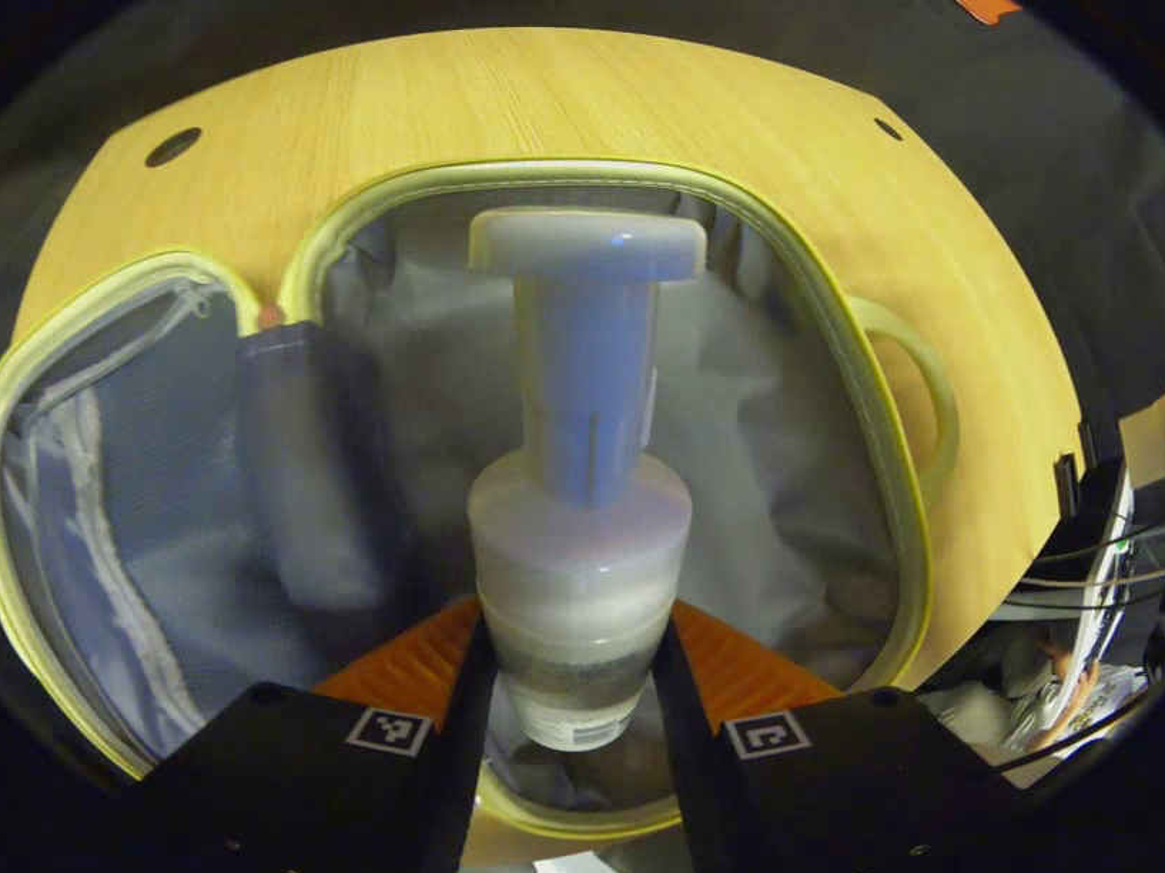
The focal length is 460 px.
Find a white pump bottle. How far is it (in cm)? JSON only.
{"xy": [581, 505], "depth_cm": 8.7}
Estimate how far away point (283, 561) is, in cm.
12.5
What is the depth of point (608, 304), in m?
0.066
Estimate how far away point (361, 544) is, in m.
0.132
